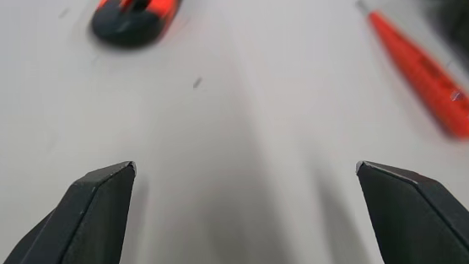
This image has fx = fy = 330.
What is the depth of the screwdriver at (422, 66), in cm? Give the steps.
Physical size: about 1.6 cm
Edge pixels: (408, 80), (432, 58)
Size in pixels = sqrt((432 - 408)^2 + (80 - 58)^2) = 33 px
Depth = focal length * physical size / size in pixels = 330 * 1.6 / 33 = 16.0 cm
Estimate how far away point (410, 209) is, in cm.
7.6
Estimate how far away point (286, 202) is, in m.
0.12
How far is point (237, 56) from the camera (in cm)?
16.2
